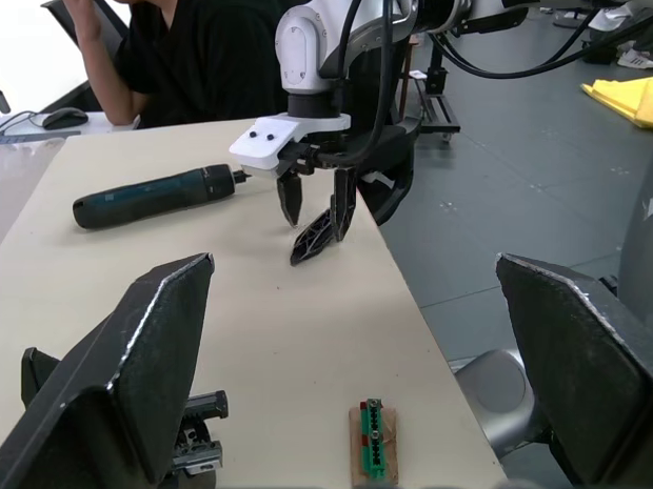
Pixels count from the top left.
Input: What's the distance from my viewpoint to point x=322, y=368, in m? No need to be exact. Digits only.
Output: 0.30
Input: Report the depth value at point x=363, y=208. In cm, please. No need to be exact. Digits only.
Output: 46
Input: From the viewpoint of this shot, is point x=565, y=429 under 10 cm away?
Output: yes
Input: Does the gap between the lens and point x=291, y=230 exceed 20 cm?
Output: yes
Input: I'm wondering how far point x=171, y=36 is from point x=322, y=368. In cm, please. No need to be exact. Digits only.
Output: 82
